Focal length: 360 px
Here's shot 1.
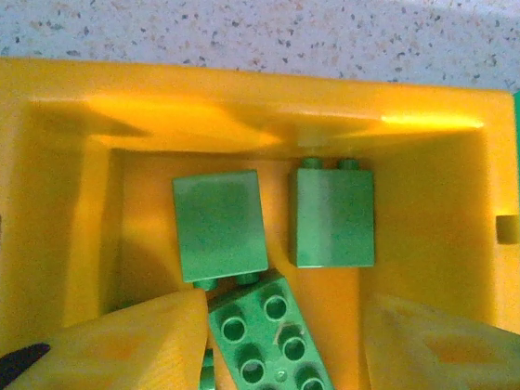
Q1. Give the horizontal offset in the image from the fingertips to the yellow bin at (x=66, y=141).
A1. 5.4 cm to the left

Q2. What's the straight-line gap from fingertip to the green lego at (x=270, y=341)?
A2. 4.3 cm

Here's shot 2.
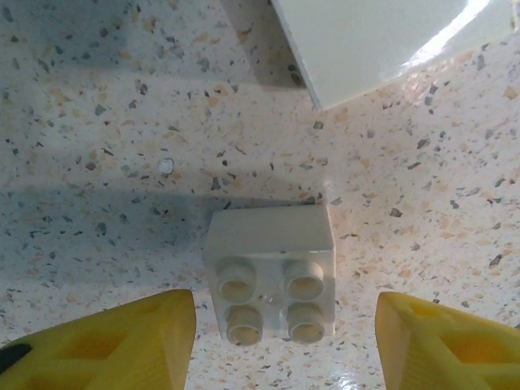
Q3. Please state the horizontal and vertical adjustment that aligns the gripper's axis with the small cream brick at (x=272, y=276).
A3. 0.3 cm to the left, then 1.2 cm up

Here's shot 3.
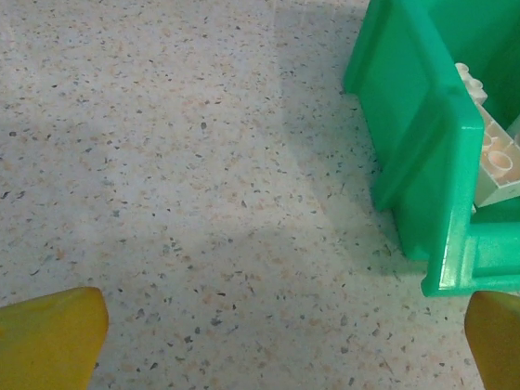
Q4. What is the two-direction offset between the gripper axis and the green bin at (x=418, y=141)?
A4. 5.3 cm to the right, then 2.0 cm up

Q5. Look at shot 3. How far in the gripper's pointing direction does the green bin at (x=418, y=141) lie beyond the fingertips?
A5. 7.0 cm

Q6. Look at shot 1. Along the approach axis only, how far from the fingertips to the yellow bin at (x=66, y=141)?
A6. 1.5 cm

